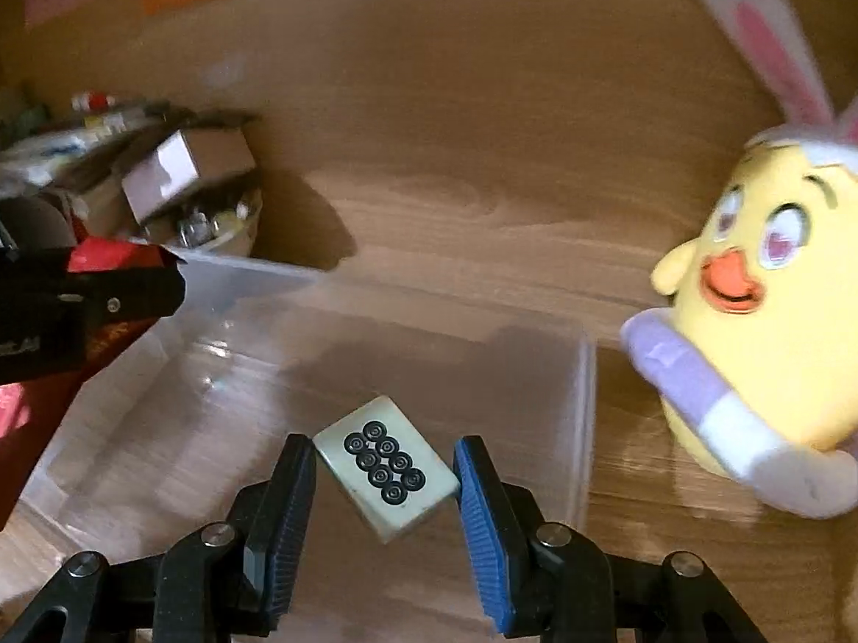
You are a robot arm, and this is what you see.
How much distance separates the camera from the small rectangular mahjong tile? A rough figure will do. 11 cm from the camera.
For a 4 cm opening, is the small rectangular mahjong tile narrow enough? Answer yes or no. yes
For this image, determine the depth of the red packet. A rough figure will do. Close to 12 cm.
